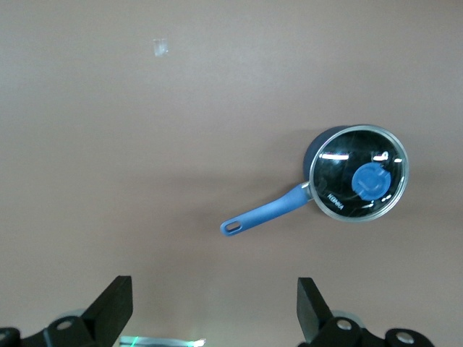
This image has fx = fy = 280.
**Question:** Position of the lid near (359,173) w.r.t. the fingertips, camera axes x right, y down, z forward, in metres.
**Answer:** (0.208, -0.068, 0.275)

**Question:** What translation, in metres, carries the fingertip point onto the handle? Express it along the camera axes: x right, y down, z forward.
**Answer:** (0.124, -0.026, 0.330)

